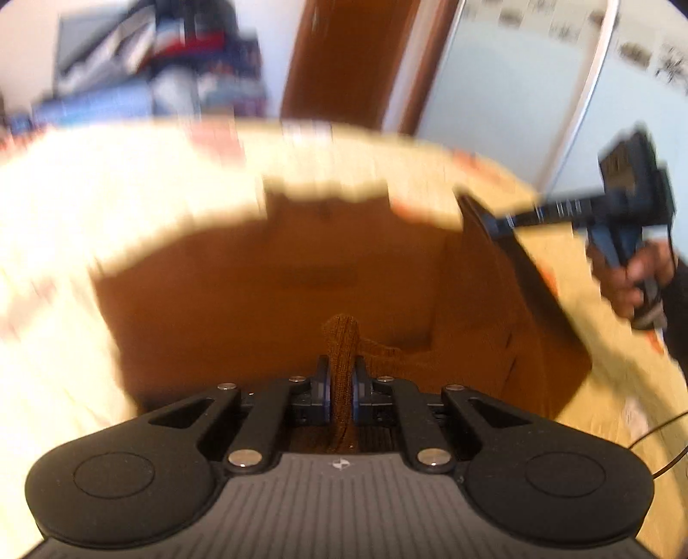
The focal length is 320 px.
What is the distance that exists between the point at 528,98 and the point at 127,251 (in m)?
1.228

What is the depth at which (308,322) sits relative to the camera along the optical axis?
0.231 m

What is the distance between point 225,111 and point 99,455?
2.026 metres

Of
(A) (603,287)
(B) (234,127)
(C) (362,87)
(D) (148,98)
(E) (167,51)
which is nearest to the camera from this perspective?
(A) (603,287)

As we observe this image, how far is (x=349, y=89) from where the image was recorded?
7.222ft

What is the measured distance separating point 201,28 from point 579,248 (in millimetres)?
1880

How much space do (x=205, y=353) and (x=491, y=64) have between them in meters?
1.391

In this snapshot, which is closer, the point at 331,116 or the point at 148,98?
the point at 148,98

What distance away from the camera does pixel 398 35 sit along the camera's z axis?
77.00 inches

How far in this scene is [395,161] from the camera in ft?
1.859

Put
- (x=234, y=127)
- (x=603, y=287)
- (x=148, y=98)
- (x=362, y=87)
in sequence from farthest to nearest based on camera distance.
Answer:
(x=362, y=87), (x=148, y=98), (x=234, y=127), (x=603, y=287)

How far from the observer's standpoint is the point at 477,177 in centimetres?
64.1

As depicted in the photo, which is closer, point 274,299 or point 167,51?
point 274,299

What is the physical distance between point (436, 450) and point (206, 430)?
53 millimetres

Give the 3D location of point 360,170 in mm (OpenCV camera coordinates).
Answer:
(31, -184, 488)

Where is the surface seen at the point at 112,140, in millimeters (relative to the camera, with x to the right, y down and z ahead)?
(-395, -251, 406)

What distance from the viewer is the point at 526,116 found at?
876mm

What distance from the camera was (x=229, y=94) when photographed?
1.557 m

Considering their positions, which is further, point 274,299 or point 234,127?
point 234,127

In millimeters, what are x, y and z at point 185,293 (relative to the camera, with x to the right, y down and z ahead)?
(-115, 6, 219)

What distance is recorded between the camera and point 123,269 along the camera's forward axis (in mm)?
223

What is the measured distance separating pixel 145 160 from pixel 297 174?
227mm

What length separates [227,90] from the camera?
152.9cm
